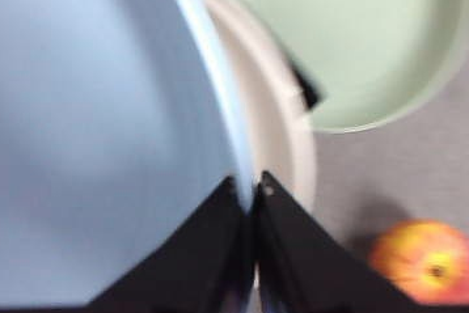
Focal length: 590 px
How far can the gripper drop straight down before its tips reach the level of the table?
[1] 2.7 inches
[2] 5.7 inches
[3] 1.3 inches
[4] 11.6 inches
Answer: [4]
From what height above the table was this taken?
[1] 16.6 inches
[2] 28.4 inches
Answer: [1]
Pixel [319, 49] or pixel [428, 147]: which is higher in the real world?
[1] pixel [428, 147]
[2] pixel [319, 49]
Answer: [2]
